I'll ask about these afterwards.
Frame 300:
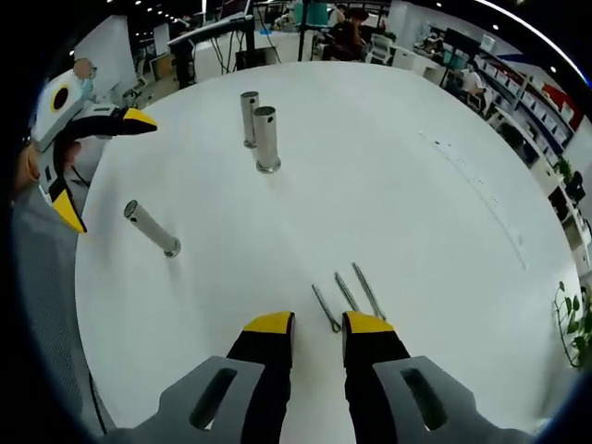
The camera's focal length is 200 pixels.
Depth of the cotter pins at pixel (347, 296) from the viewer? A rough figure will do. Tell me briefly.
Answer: 0.13 meters or so.
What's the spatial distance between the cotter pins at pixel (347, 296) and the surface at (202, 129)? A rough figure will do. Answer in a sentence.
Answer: That's roughly 0.28 meters.
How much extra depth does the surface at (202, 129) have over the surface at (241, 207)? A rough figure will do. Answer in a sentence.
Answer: I'd say 0.06 meters.
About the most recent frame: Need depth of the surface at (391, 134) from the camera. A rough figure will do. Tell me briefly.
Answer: Maybe 0.25 meters.
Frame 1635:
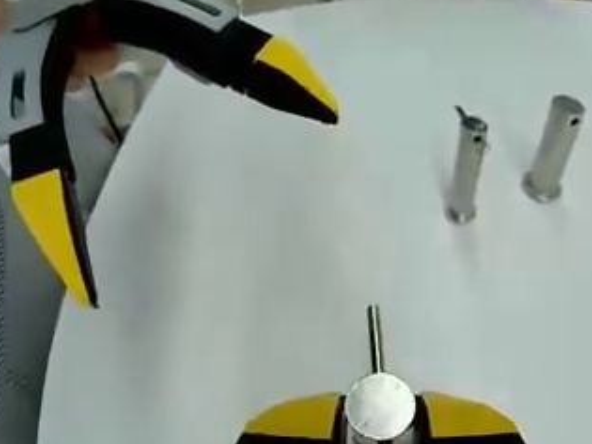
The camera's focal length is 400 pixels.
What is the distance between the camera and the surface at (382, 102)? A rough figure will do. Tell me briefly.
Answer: Depth: 0.30 meters.
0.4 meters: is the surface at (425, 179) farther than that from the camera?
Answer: nope
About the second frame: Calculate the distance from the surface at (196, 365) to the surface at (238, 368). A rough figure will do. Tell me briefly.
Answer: Just about 0.02 meters.
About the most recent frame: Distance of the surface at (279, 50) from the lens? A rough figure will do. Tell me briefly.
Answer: Estimated at 0.17 meters.
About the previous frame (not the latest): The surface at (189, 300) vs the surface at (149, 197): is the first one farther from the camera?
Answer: nope
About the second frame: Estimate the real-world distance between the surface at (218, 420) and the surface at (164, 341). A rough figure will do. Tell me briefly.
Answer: About 0.05 meters, straight-line.
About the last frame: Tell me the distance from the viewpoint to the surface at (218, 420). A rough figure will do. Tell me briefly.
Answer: Looks like 0.16 meters.
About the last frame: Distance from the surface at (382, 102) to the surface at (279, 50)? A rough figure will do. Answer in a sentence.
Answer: That's roughly 0.15 meters.
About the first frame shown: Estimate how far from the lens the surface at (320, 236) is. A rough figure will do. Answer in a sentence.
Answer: The surface at (320, 236) sits about 0.16 meters away.
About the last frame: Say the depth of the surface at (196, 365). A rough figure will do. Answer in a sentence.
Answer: It's about 0.18 meters away.
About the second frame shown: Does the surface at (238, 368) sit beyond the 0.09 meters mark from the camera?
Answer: yep
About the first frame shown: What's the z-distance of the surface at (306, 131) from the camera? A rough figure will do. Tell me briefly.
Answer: Estimated at 0.23 meters.
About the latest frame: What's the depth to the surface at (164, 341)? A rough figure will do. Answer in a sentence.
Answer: Its depth is about 0.19 meters.
